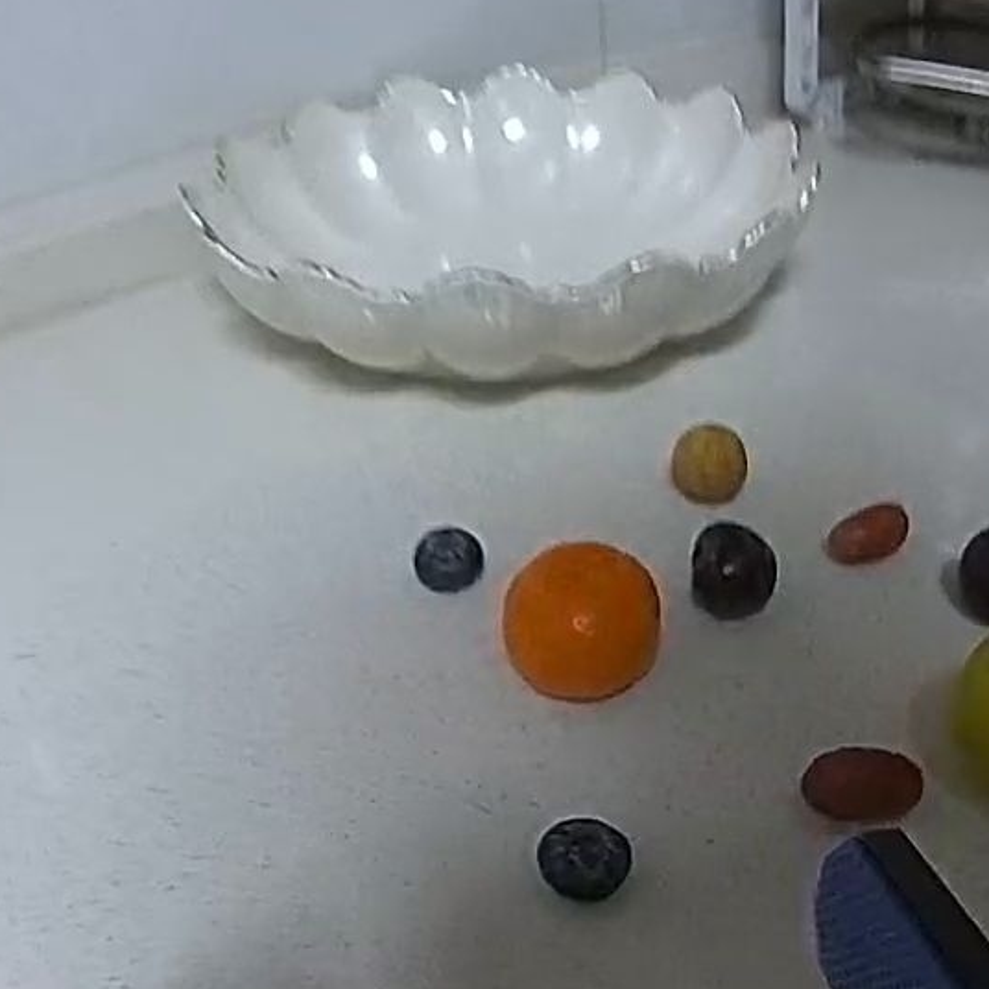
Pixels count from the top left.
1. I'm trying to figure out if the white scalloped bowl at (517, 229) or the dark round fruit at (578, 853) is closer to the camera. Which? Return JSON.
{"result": "dark round fruit"}
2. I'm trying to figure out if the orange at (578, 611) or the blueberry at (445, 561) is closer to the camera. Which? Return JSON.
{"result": "orange"}
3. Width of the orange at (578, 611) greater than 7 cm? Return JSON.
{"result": false}
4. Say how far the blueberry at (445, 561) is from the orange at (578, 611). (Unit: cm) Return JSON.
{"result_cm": 7.1}
